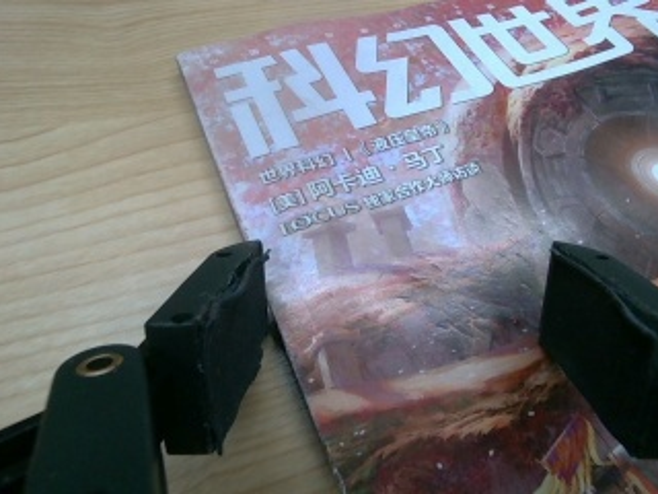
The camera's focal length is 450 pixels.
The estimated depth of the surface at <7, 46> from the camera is 6.2 inches.
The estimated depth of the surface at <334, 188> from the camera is 4.5 inches.
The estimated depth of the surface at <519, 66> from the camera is 6.1 inches.
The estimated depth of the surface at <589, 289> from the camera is 3.0 inches.
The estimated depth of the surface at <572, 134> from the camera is 5.3 inches.
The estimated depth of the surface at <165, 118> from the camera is 5.7 inches.
